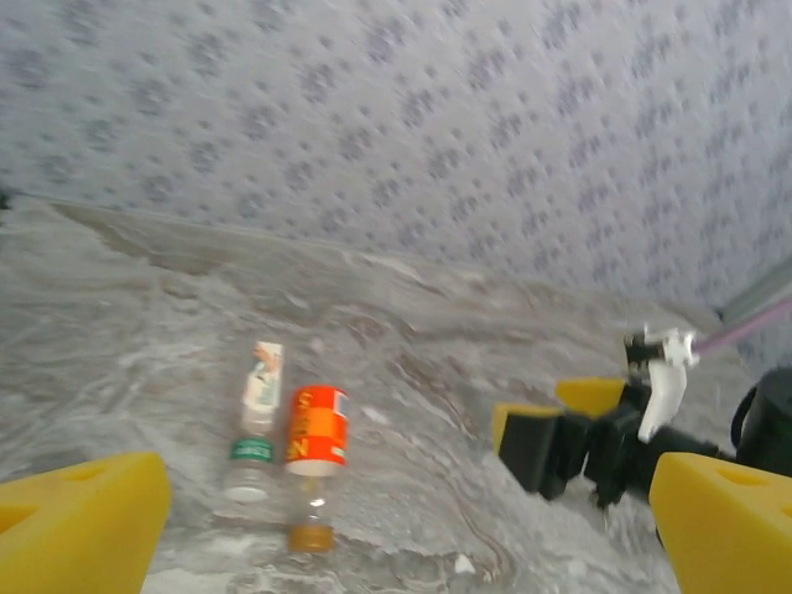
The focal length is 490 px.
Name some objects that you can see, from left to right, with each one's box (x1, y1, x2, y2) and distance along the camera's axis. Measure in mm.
1. clear plastic bottle: [223, 342, 283, 504]; 446 mm
2. clear plastic bottle: [286, 385, 348, 553]; 471 mm
3. orange label bottle: [286, 385, 348, 476]; 471 mm

